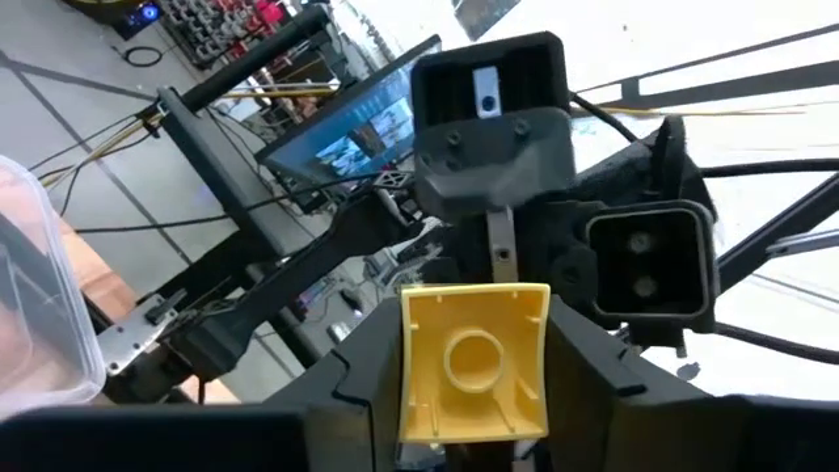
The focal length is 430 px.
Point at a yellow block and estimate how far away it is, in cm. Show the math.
Pixel: (473, 325)
Opposite edges: (473, 441), (475, 285)
Size in the image = √((475 − 473)² + (441 − 285)²) = 156 px
Real size ≈ 3.4 cm
Depth = focal length × real size / size in the image = 430 × 3.4 / 156 = 9.4 cm
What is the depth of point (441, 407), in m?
0.10
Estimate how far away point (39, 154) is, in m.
2.00
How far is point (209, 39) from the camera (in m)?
4.89
